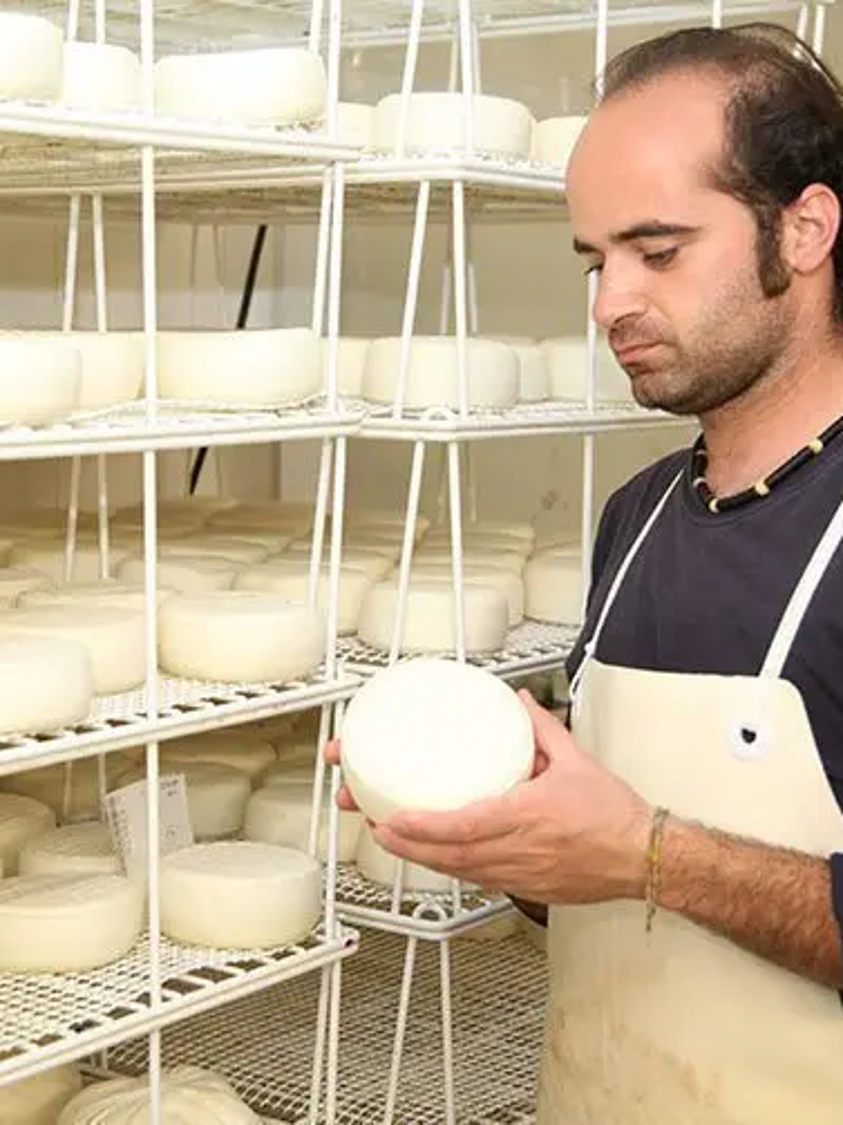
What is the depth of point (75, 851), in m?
2.199
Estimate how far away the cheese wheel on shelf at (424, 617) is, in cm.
238.5
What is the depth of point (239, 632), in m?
2.090
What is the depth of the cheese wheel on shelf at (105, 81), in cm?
201.6
